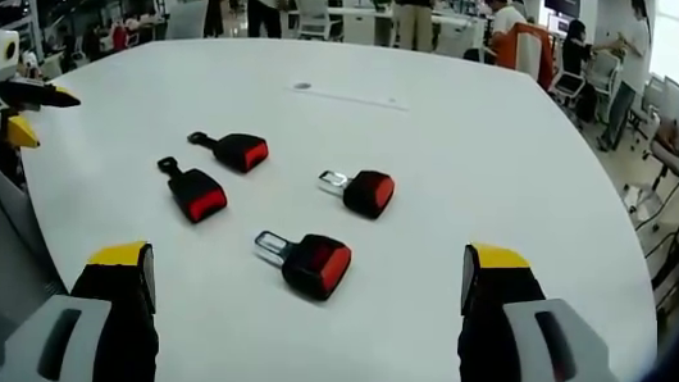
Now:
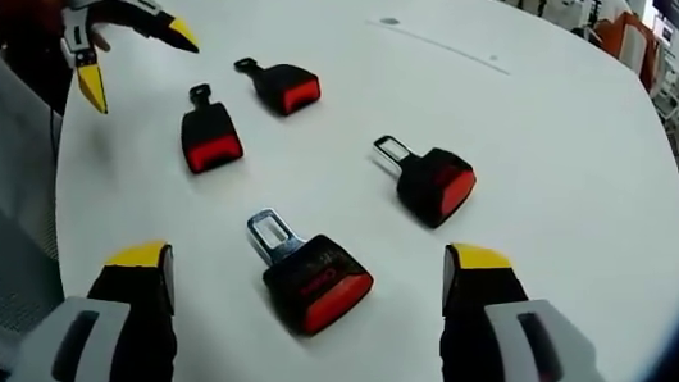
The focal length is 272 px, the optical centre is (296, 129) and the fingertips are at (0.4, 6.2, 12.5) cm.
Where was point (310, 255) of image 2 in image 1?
[308, 244]
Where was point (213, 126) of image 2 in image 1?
[199, 185]
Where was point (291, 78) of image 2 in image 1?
[245, 143]
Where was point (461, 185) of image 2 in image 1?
[385, 187]
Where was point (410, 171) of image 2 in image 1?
[349, 187]
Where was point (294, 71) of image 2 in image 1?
[243, 137]
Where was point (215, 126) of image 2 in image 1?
[202, 185]
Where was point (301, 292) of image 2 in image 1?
[312, 266]
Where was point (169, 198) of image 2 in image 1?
[179, 246]
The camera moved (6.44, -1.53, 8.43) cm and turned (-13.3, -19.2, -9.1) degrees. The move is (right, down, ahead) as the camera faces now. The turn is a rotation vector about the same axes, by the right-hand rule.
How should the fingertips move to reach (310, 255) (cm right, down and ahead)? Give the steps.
Match in image 1: (308, 244)
Lens distortion: small
Without the rotation = (308, 244) rotated by (13.3, 19.2, 9.1) degrees = (386, 187)
Parallax in x = 386 - 310 = 76 px
Pixels from centre = 386 - 296 = 90 px
Depth = (focal length * move right - pixels from centre * move ahead) / parallax = (272 * 6.44 - 90 * 8.43) / 76 = (1751.68 - 758.7) / 76 = 992.98 / 76 = 13.1 cm
Right of the camera: about 0.7 cm
Down from the camera: about 6.5 cm
From the fingertips = (right, down, depth) - fingertips = (0.7, 6.5, 13.1) - (0.4, 6.2, 12.5) = (0.3, 0.3, 0.6) cm
Would the fingertips close on that exact spot? yes
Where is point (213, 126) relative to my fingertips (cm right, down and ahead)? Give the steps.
Match in image 1: (199, 185)
Lens distortion: small
Without the rotation = (199, 185) rotated by (13.3, 19.2, 9.1) degrees = (293, 112)
Parallax in x = 293 - 213 = 80 px
Pixels from centre = 293 - 296 = -3 px
Depth = (focal length * move right - pixels from centre * move ahead) / parallax = (272 * 6.44 - (-3) * 8.43) / 80 = (1751.68 - (-25.29)) / 80 = 1776.97 / 80 = 22.2 cm
Right of the camera: about -7.0 cm
Down from the camera: about -0.3 cm
From the fingertips = (right, down, depth) - fingertips = (-7.0, -0.3, 22.2) - (0.4, 6.2, 12.5) = (-7.4, -6.5, 9.7) cm
Would the fingertips close on that exact spot? no
